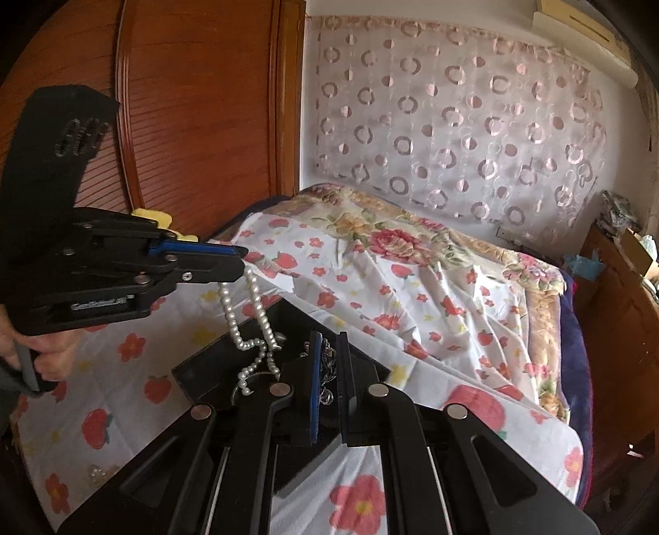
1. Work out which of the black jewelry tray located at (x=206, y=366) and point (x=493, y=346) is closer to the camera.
black jewelry tray located at (x=206, y=366)
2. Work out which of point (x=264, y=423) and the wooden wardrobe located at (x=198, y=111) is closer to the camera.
point (x=264, y=423)
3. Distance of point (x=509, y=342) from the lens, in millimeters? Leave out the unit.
566
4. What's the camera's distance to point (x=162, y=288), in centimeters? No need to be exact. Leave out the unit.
10
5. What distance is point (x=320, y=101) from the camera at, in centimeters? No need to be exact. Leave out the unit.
174
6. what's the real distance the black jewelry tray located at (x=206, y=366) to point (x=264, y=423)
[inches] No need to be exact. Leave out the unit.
7
